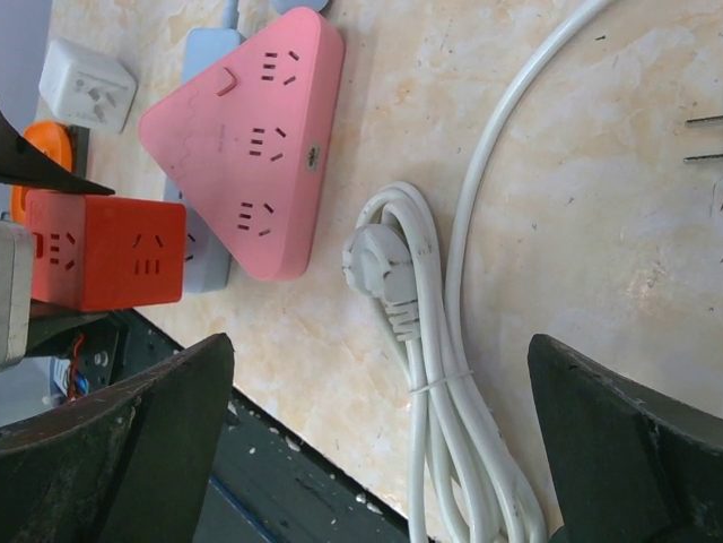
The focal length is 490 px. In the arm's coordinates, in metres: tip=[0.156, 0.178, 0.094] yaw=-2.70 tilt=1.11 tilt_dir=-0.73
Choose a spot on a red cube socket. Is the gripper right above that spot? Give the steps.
Red cube socket: at (110, 238)
Going straight down, the gripper lands at: (504, 337)
Error right in the image ≈ -0.172 m
Error up in the image ≈ 0.049 m
Image right, in the arm's axes = (cos(yaw), sin(yaw)) = (cos(-2.70), sin(-2.70)) = (-0.904, -0.427)
Image up, in the arm's axes = (-sin(yaw), cos(yaw)) = (0.427, -0.904)
Move = error right × image right + error up × image up = -0.172 × (-0.904, -0.427) + 0.049 × (0.427, -0.904) = (0.176, 0.029) m
Goal = tip + move = (0.156, 0.178) + (0.176, 0.029) = (0.332, 0.207) m
Length of the move = √(0.176² + 0.029²) = 0.178 m
Lined up (within 0.02 m)? 0.178 ≥ 0.02, so no
